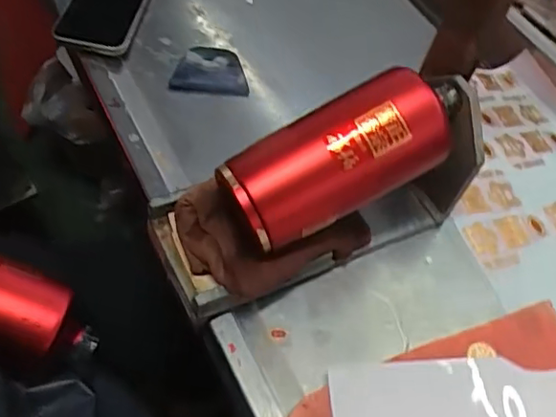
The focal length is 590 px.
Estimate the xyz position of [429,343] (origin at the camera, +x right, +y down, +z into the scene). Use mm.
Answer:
(117, 105, 454)

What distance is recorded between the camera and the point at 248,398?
42.4 centimetres

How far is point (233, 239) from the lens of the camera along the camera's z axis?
447 mm

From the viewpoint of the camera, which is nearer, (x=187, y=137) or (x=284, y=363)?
(x=284, y=363)

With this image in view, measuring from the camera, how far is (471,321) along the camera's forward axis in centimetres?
47.4

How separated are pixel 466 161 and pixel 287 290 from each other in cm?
18.3

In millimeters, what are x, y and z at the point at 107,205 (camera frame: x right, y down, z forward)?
(-361, -7, 1246)

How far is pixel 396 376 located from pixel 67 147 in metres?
1.001

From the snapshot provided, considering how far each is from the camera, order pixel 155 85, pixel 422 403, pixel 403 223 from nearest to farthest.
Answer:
1. pixel 422 403
2. pixel 403 223
3. pixel 155 85

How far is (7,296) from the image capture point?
0.470m

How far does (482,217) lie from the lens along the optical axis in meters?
0.546

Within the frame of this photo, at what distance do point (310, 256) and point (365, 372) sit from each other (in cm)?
9.5

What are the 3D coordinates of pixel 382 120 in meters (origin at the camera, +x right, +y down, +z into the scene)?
(0.074, -0.062, 0.419)

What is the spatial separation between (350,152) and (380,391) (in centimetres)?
17.6

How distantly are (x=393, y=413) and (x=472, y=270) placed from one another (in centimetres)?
15.8

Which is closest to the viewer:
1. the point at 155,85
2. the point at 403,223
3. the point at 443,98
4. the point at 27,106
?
the point at 443,98

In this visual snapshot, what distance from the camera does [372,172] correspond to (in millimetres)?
428

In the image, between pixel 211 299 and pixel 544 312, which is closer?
pixel 211 299

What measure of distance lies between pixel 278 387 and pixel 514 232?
27.2 centimetres

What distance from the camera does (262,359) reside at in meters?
0.439

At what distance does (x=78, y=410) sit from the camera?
0.487 metres

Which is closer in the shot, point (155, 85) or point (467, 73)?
point (467, 73)

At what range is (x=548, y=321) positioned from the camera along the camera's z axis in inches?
18.55
